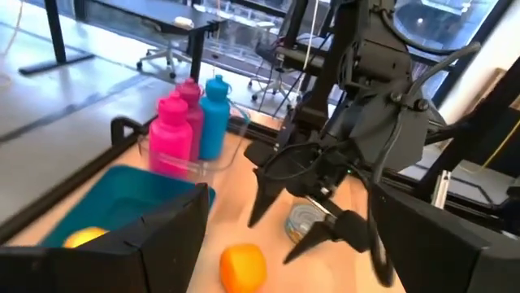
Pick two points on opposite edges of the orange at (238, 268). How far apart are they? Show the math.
Real size ≈ 7.1 cm
Edges: (220, 268), (266, 268)
Size in the image = 266 − 220 = 46 px
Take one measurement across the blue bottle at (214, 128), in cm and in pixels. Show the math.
Real size ≈ 19.5 cm
Edges: (214, 159), (215, 76)
Size in the image = √((215 − 214)² + (159 − 76)²) = 83 px
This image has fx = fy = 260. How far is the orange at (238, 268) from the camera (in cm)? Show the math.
Depth = focal length × real size / size in the image = 260 × 7.1 / 46 = 40.1 cm
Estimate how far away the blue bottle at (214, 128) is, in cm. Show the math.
Depth = focal length × real size / size in the image = 260 × 19.5 / 83 = 61.1 cm
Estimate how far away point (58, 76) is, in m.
2.46
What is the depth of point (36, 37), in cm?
295.3
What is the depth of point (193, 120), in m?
0.53
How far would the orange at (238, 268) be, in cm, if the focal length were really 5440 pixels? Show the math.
Depth = focal length × real size / size in the image = 5440 × 7.1 / 46 = 839.7 cm
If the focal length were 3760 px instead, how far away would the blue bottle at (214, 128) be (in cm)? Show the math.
Depth = focal length × real size / size in the image = 3760 × 19.5 / 83 = 883.4 cm
